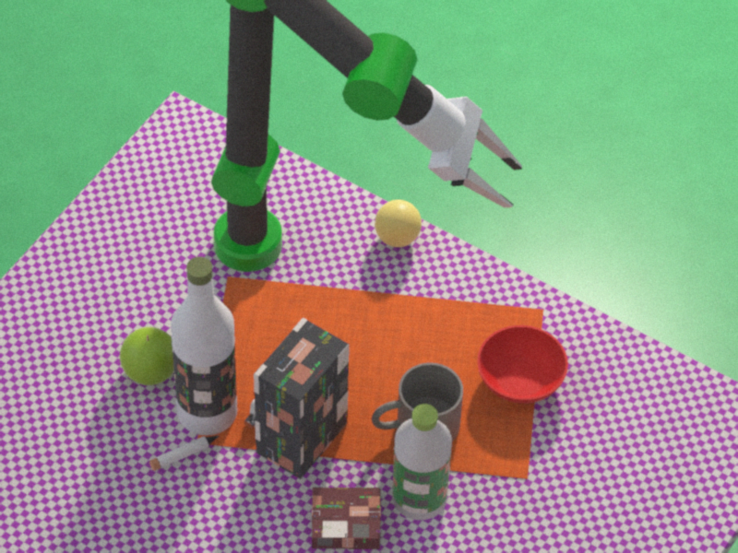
How far into the scene is the box near (346, 518), counting from the camera?
[A] 16.7 ft
[B] 10.4 ft
[B] 10.4 ft
How far into the scene is the mug near (426, 390), counting from the camera?
[A] 10.8 ft
[B] 15.2 ft
[C] 5.5 ft
[D] 7.7 ft
[A] 10.8 ft
How far into the scene is the bottle near (422, 464), counting from the camera?
[A] 2.7 ft
[B] 5.3 ft
[C] 19.7 ft
[D] 10.2 ft
[D] 10.2 ft
